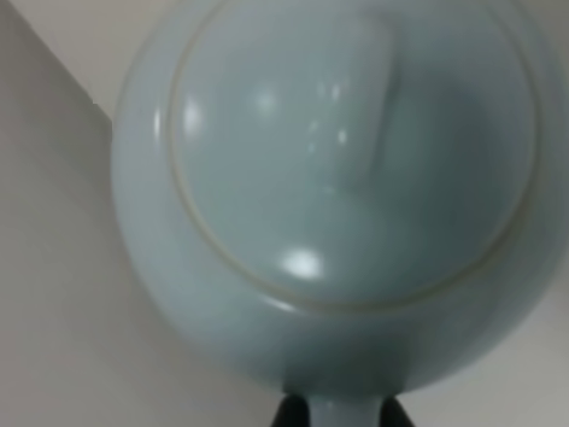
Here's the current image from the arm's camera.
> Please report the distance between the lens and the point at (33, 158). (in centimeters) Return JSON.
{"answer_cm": 36.9}
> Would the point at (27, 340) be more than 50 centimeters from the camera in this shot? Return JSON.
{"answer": false}
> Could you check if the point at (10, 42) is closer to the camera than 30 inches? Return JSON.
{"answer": true}
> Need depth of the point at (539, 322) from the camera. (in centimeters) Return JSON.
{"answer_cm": 28.3}
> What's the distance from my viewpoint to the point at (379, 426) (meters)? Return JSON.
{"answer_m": 0.108}
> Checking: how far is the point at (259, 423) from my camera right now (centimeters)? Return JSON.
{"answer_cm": 37.5}
